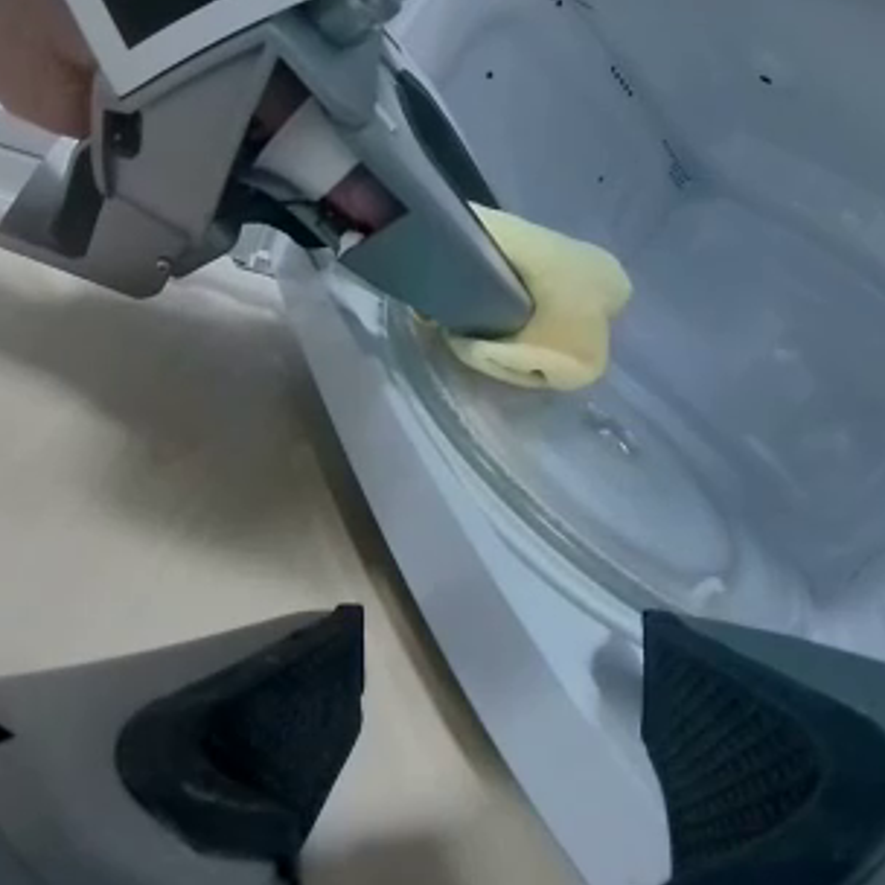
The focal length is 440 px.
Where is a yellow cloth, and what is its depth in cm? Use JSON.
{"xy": [577, 283], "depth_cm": 16.1}
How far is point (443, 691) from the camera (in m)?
0.11
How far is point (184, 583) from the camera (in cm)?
9.9
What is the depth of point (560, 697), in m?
0.08
